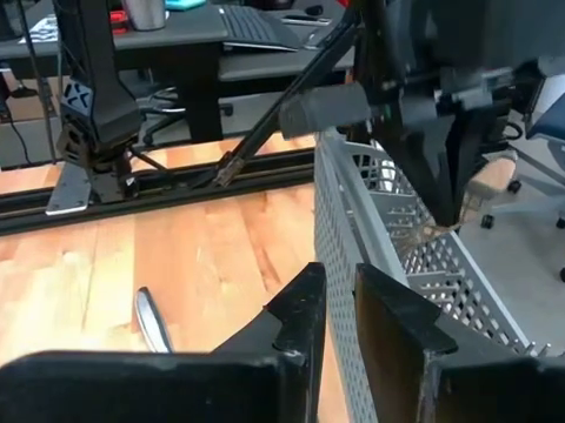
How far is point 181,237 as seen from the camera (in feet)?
1.601

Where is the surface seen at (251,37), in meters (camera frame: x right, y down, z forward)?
(-0.073, -0.410, 0.896)

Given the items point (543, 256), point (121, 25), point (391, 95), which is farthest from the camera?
point (543, 256)

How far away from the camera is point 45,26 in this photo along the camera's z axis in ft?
2.550

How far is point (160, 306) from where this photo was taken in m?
0.403

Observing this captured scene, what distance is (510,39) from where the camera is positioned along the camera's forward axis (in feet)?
0.527

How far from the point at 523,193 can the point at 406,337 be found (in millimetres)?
2188

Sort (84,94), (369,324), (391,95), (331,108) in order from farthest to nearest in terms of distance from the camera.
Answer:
1. (84,94)
2. (391,95)
3. (331,108)
4. (369,324)

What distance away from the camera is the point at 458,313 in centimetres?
26.8

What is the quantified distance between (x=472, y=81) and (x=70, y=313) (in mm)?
417

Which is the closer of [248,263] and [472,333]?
[472,333]

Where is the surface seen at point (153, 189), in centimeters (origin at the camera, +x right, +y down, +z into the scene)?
(-18.2, -3.1, 54.3)

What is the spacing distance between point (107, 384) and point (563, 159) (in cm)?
174.2

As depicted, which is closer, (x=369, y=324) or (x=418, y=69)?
(x=369, y=324)

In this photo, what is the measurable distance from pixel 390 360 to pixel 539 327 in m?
1.547

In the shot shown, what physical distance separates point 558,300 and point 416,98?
1.562 meters

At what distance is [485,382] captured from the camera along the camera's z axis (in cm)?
4.1

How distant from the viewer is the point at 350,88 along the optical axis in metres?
0.192

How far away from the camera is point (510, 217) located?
175.2 centimetres

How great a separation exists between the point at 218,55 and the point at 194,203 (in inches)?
15.58

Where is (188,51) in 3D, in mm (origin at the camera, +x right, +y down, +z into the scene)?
(-186, -319, 760)

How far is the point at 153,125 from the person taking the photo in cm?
257.8

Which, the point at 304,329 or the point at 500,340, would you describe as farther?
the point at 500,340
